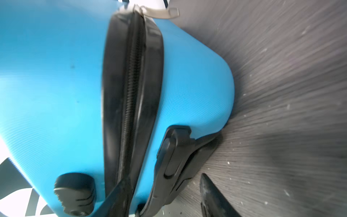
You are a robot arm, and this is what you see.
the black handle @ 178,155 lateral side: Right.
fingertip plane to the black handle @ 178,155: 1.3 centimeters.
